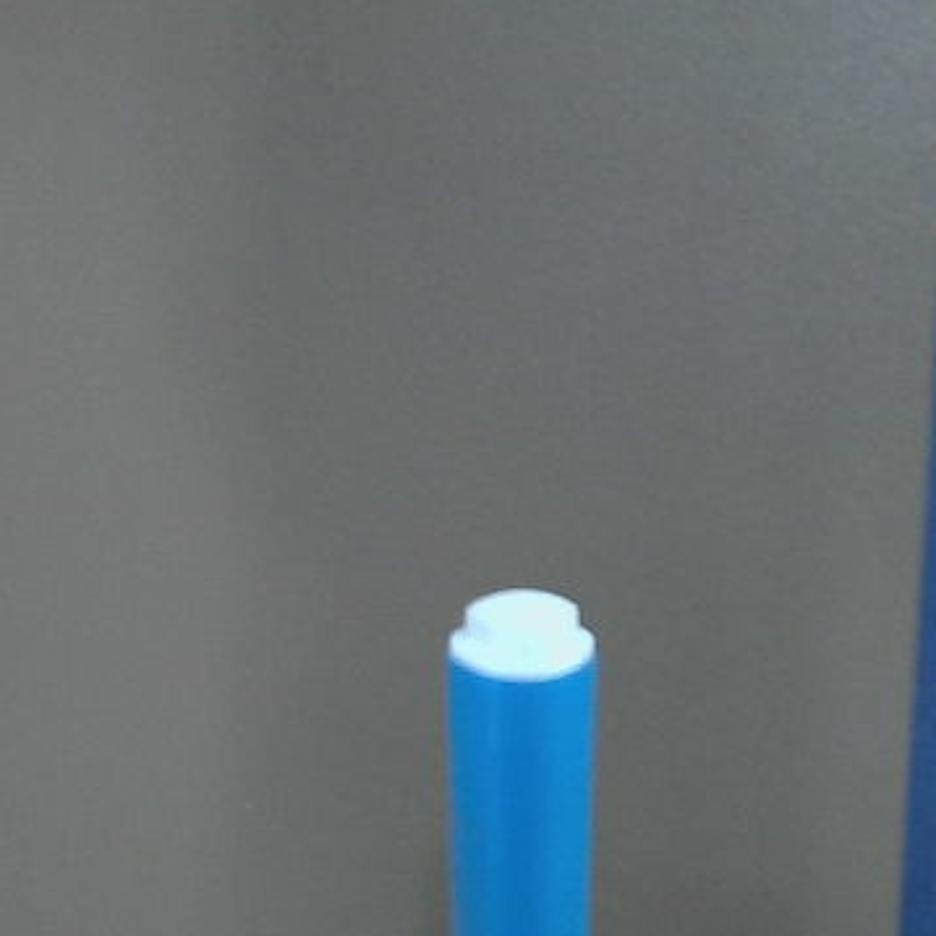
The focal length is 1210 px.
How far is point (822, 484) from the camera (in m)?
0.273
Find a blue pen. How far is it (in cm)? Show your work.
Location: (521, 652)
Edges: (453, 908), (586, 908)
Size in pixels = 586 − 453 = 133 px
True size ≈ 1.7 cm
Depth = focal length × true size / size in pixels = 1210 × 1.7 / 133 = 15.5 cm
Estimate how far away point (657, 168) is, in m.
0.279
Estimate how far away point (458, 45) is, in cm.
28.9
